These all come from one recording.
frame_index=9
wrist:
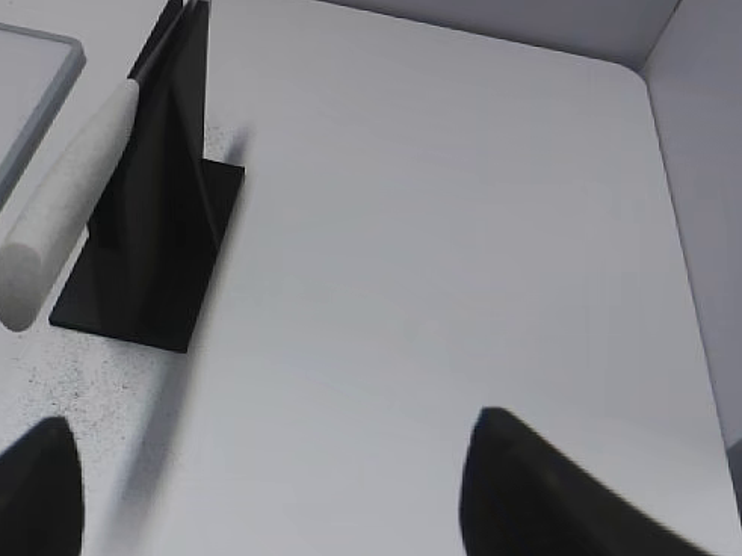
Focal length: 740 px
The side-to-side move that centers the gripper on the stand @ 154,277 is seven centimetres left.
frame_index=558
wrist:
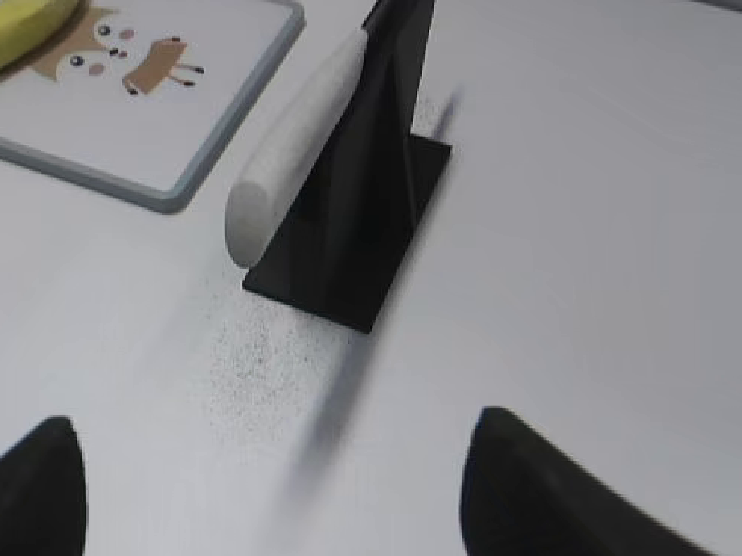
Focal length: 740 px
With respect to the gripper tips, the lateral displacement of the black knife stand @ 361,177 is five centimetres right.
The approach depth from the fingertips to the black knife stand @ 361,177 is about twenty-eight centimetres.
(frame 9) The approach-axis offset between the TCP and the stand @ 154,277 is thirty centimetres.
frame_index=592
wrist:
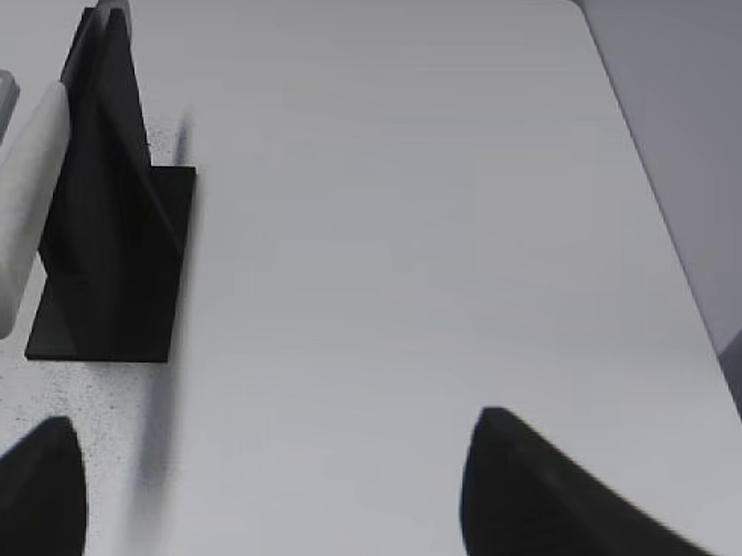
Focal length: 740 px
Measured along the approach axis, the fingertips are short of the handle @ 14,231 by sixteen centimetres.
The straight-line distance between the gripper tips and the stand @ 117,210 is thirty-one centimetres.
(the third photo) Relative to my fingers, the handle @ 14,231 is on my left.
